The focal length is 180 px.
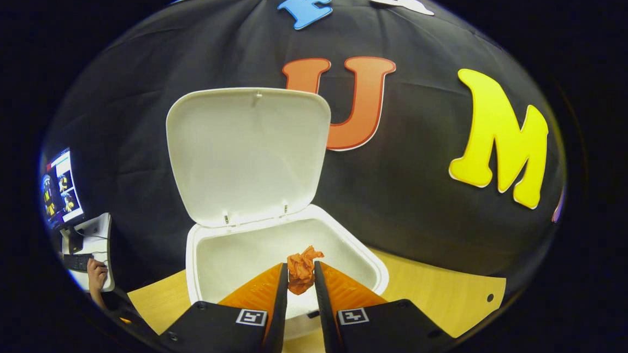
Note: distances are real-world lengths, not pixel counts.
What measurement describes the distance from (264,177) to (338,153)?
0.279 metres

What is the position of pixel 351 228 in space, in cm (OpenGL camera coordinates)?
(11.7, -17.8, -50.2)

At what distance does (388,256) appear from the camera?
487 millimetres

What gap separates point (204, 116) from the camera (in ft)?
0.473

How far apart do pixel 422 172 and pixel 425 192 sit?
5.3cm

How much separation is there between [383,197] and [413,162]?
0.425 ft

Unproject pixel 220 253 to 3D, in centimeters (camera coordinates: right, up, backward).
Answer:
(-14.4, -13.4, -21.7)

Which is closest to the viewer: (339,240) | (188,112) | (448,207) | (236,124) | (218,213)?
(188,112)

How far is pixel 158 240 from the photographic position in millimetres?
544

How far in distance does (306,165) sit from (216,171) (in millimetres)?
126

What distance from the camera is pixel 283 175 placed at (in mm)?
239

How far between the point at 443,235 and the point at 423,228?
7.0 centimetres

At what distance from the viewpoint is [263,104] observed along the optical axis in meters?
0.174

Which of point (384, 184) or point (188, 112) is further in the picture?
point (384, 184)

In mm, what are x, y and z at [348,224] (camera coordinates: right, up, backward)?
(107, -165, -506)

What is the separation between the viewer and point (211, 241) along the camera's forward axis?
198 mm

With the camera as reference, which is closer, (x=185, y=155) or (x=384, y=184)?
(x=185, y=155)

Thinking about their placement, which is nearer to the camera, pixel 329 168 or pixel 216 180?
pixel 216 180

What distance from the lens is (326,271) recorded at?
118 millimetres

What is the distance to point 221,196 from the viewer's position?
0.662ft

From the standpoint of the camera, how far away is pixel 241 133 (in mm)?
179

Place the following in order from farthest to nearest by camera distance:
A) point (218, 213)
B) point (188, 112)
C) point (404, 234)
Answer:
point (404, 234), point (218, 213), point (188, 112)

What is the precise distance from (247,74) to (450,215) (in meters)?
0.791
